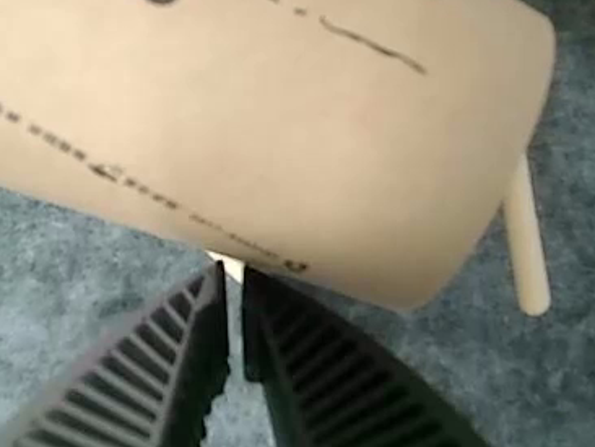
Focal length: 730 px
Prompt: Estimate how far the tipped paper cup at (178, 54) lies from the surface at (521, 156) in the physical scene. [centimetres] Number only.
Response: 4.7

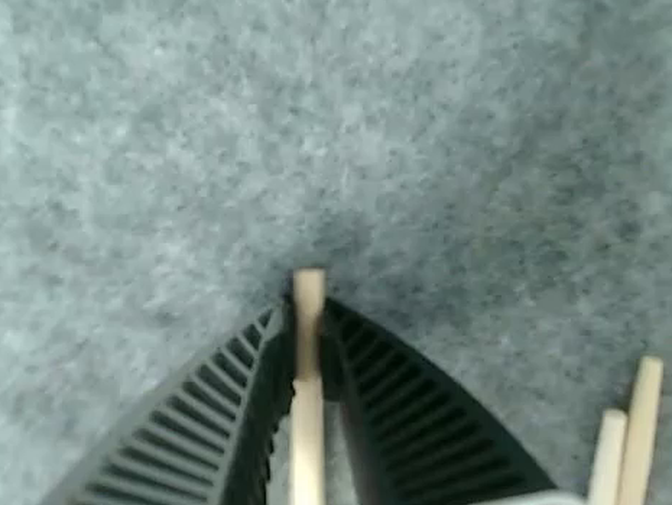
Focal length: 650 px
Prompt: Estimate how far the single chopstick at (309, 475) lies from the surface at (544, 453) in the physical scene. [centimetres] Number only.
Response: 4.6

